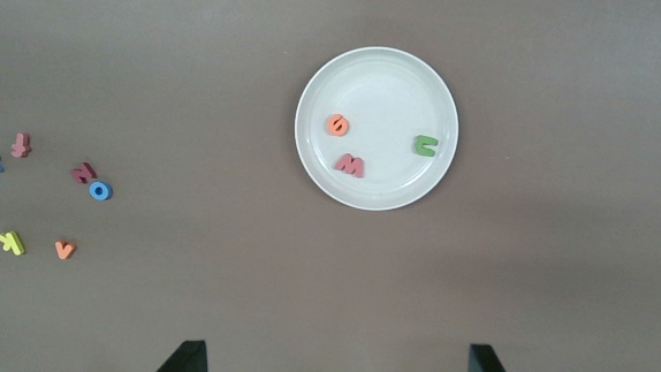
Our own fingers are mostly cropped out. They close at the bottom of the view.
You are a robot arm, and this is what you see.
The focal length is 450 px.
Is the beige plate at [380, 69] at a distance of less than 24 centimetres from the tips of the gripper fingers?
No
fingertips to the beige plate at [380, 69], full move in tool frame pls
Right: 2.6 centimetres; up: 16.3 centimetres; forward: 39.6 centimetres
